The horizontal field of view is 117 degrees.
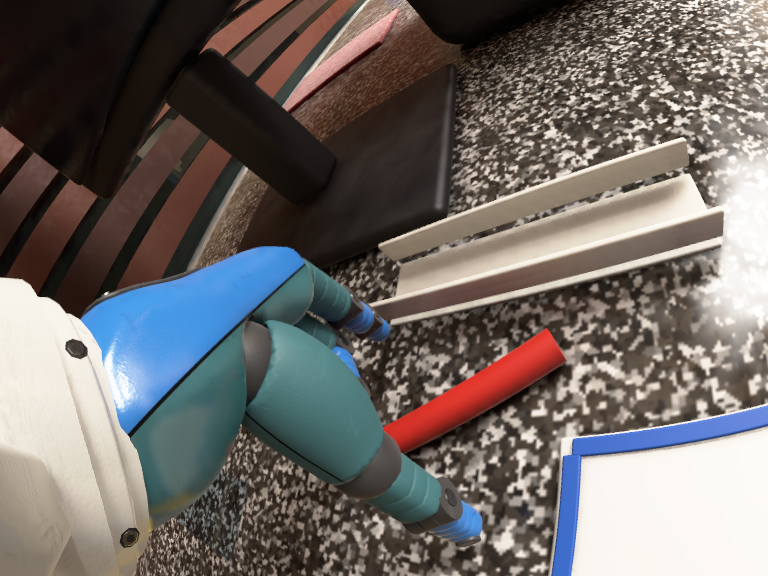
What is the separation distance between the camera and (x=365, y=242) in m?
0.298

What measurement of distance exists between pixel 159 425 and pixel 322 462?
0.152ft

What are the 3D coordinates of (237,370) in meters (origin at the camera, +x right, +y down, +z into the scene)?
(-0.030, 0.017, 0.071)

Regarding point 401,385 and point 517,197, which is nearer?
point 517,197

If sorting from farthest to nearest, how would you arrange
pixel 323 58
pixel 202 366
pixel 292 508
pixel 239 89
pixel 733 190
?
pixel 323 58
pixel 239 89
pixel 292 508
pixel 733 190
pixel 202 366

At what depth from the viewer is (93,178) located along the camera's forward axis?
16.88 inches

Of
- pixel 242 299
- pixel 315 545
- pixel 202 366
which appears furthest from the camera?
pixel 315 545

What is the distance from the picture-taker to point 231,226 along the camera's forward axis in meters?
0.681

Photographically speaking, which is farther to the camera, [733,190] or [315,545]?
[315,545]

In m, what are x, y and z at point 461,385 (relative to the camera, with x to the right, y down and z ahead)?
(0.036, 0.046, 0.170)

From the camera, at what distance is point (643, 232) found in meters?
0.131

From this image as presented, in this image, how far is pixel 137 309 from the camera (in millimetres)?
60

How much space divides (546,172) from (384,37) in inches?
28.87

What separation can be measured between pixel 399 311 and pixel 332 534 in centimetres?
14.1

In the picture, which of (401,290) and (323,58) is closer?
(401,290)

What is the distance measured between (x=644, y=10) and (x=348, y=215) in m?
0.363

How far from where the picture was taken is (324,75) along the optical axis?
2.877 ft

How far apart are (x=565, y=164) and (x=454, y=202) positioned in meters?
0.087

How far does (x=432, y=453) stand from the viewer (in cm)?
17.8

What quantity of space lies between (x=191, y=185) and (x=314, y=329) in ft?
2.527

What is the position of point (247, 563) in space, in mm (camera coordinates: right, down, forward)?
(-100, 202, 212)

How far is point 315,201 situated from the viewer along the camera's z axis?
405 millimetres

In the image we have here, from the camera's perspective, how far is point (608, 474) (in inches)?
4.58
